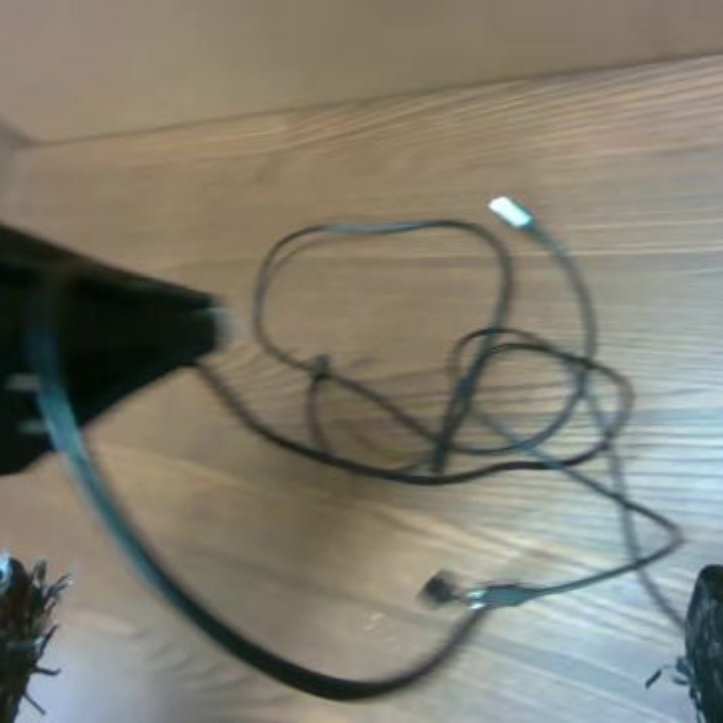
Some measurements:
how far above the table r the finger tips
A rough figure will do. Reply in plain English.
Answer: The tips are 392mm up.
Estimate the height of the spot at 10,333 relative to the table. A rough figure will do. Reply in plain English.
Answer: It's 374mm up.
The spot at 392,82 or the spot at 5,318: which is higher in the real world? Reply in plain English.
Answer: It's the spot at 5,318.
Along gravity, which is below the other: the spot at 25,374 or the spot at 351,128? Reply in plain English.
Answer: The spot at 351,128 is lower.
